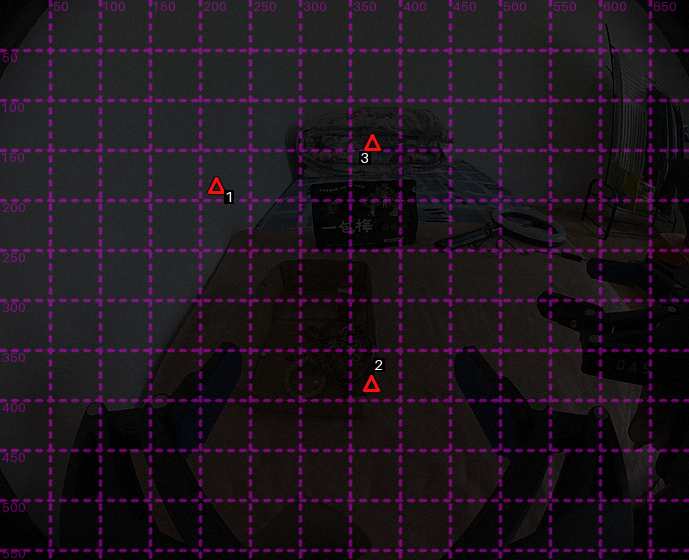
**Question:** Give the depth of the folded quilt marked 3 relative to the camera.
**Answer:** ~113 cm

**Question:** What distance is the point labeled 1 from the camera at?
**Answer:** ~58 cm

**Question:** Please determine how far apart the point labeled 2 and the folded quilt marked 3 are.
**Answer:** ~113 cm

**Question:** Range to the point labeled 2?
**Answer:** ~26 cm

